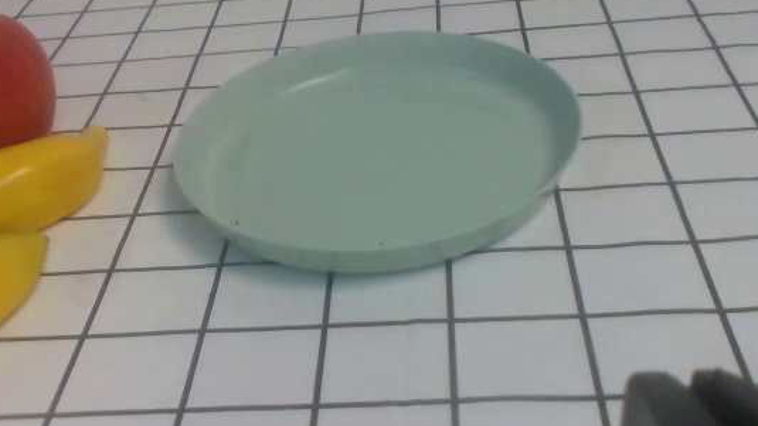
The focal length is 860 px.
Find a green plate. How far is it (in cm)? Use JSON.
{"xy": [384, 152], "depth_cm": 42.4}
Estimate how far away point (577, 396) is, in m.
0.298
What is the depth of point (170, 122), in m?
0.482
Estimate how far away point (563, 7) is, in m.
0.549
